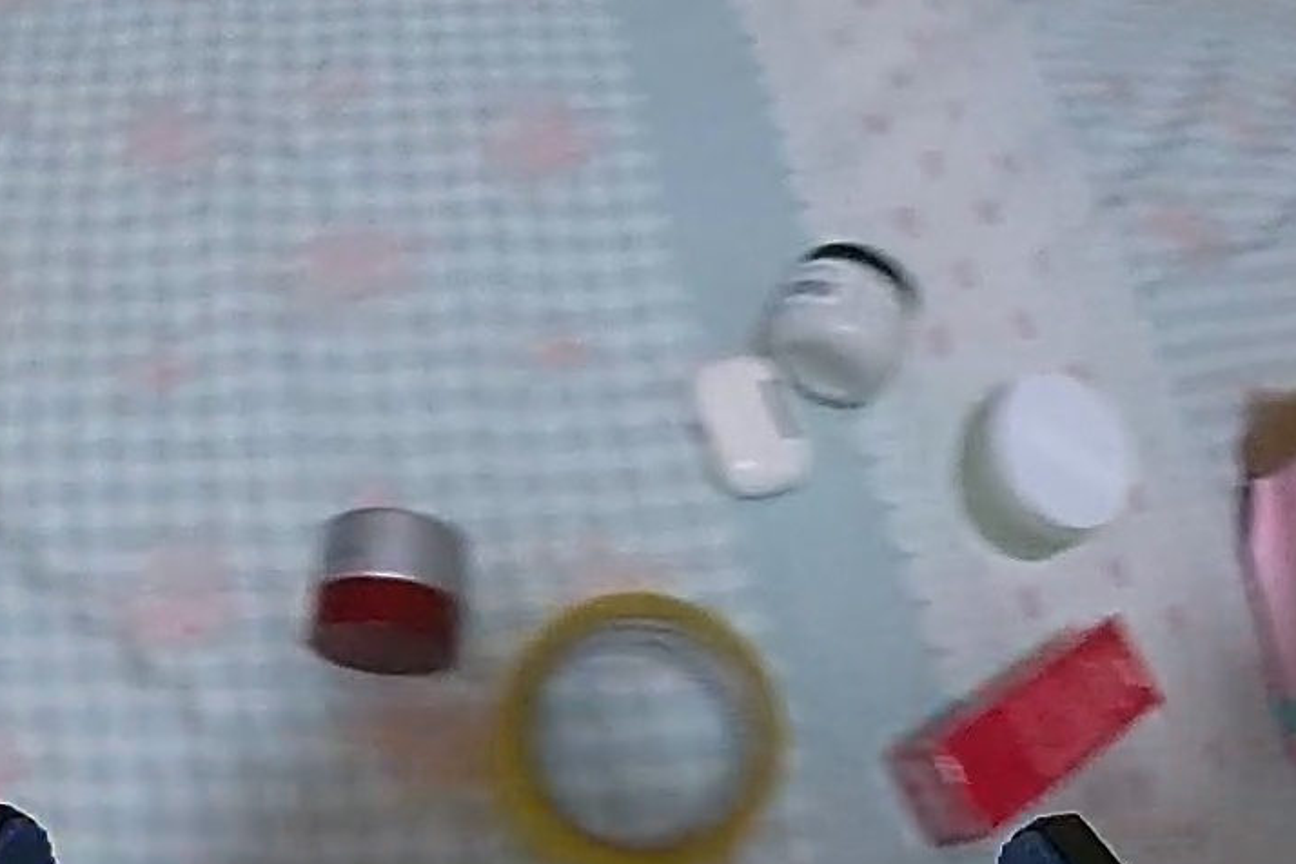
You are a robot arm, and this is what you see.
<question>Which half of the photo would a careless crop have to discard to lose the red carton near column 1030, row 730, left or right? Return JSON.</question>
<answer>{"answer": "right"}</answer>
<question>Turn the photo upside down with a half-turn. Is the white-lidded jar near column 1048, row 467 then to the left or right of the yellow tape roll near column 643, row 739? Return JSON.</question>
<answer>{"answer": "left"}</answer>
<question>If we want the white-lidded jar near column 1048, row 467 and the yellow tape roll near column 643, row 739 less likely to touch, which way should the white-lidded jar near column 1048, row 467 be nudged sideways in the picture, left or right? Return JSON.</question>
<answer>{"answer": "right"}</answer>
